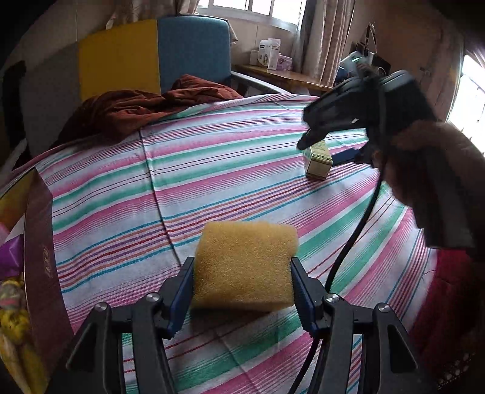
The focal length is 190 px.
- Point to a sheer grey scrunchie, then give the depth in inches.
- I'd need a view that shows the sheer grey scrunchie, and this one doesn't.
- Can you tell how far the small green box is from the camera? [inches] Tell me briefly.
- Somewhere near 8.6 in.
